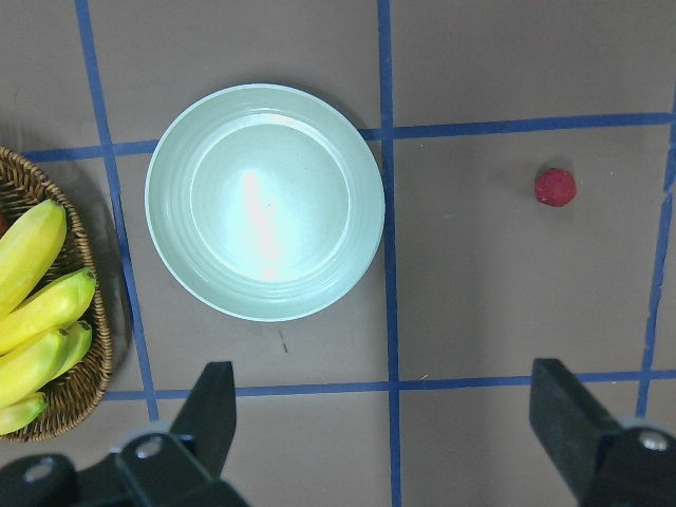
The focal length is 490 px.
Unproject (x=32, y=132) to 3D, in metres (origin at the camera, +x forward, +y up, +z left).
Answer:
(0.415, 0.101, 0.265)

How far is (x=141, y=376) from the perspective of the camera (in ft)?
1.556

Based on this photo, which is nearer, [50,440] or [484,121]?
[484,121]

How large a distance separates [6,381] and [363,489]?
339 mm

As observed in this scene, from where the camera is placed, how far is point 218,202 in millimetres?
418

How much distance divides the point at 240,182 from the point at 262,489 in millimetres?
317

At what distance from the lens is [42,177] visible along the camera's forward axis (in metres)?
0.386

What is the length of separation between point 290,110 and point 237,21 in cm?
8.2

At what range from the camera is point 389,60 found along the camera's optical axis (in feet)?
1.295

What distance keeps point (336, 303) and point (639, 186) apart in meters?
0.280

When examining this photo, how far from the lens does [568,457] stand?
0.119 m

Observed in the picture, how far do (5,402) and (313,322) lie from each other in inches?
10.11

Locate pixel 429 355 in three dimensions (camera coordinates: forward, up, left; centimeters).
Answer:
(46.4, -9.7, -7.8)

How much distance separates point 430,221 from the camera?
42.9cm

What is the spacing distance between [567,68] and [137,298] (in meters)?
0.418

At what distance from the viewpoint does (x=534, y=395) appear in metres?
0.142

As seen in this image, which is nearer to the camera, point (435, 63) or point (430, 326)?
point (435, 63)

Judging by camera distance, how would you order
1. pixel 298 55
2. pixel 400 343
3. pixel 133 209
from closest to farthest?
pixel 298 55 → pixel 133 209 → pixel 400 343

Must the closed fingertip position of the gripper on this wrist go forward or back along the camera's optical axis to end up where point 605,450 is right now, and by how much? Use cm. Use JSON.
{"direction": "back", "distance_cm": 5.4}

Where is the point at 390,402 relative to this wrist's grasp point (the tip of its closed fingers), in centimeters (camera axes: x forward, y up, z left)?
(31.8, -10.7, -3.1)

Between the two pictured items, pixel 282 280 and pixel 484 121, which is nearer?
pixel 484 121

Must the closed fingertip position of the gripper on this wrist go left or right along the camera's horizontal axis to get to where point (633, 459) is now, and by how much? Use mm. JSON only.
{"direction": "right", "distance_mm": 43}

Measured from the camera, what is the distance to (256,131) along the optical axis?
40.2 cm

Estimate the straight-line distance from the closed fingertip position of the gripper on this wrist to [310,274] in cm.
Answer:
27.7

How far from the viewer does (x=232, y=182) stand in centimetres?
41.4

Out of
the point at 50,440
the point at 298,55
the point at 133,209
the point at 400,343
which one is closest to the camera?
the point at 298,55

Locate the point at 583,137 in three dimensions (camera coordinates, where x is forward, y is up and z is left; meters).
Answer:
(0.408, 0.095, -0.196)
